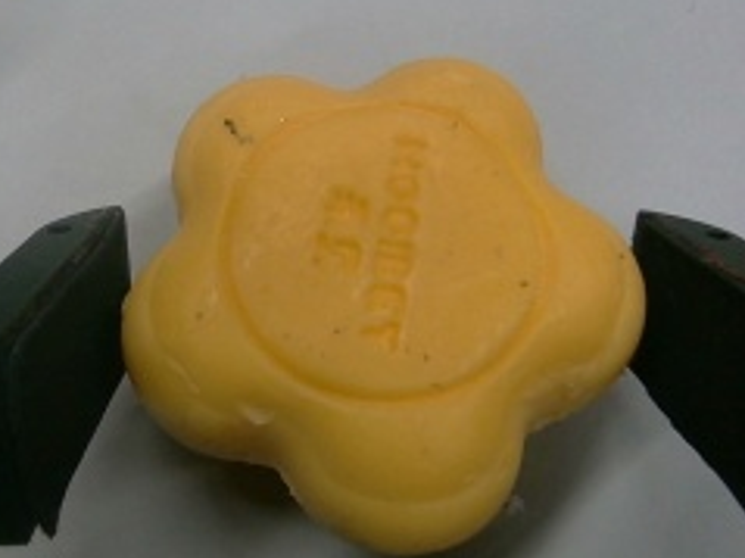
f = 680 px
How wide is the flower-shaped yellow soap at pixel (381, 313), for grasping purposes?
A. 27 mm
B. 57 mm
B. 57 mm
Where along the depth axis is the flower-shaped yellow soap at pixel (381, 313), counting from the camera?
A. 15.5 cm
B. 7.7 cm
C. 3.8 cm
B. 7.7 cm
